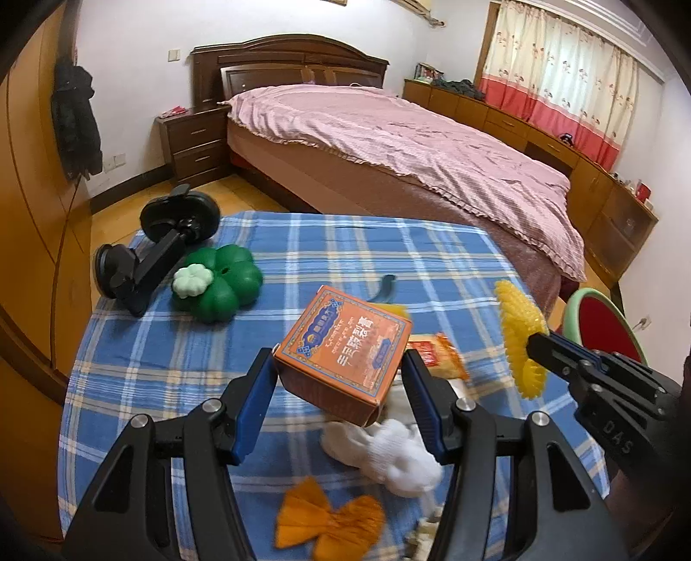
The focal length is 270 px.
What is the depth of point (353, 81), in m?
2.038
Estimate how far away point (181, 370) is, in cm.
18.8
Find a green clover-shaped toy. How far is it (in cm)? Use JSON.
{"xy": [231, 277], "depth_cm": 23.3}
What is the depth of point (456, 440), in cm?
6.2
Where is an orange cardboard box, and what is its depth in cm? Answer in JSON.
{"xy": [339, 359], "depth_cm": 10.2}
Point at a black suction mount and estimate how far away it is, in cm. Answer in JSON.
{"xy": [181, 219], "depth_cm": 25.6}
